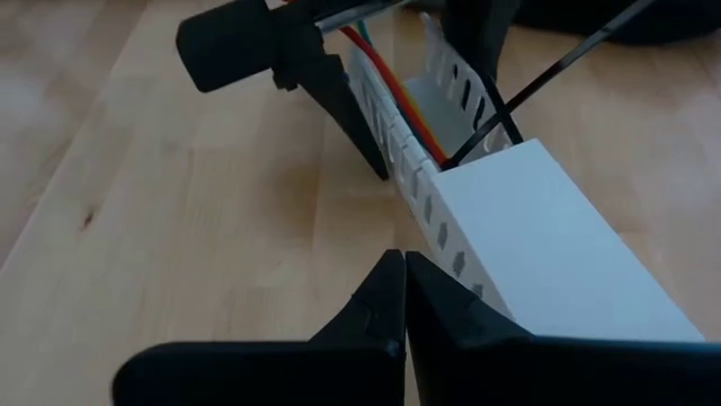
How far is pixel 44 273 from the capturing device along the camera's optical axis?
194 millimetres

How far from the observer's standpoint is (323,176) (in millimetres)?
216

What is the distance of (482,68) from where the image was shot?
0.629 feet

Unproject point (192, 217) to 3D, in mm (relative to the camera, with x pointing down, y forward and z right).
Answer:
(7, 206, -96)

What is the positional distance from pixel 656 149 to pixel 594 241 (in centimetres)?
13.9

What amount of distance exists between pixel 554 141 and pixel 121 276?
260 mm

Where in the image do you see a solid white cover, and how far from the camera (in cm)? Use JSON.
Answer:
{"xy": [553, 236], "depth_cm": 12.6}

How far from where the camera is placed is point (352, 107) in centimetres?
18.3

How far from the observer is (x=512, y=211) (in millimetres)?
133

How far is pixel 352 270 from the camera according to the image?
0.186m

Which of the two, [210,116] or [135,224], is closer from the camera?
[135,224]

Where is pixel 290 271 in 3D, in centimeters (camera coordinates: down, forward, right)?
(3.4, 18.8, -3.7)

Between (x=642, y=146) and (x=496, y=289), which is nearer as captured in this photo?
(x=496, y=289)

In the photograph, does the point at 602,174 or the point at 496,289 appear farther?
the point at 602,174

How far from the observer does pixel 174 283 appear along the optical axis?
0.612 feet

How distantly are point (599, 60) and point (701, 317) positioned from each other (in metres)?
0.178

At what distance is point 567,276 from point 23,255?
0.268 metres

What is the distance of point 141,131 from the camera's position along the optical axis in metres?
0.243
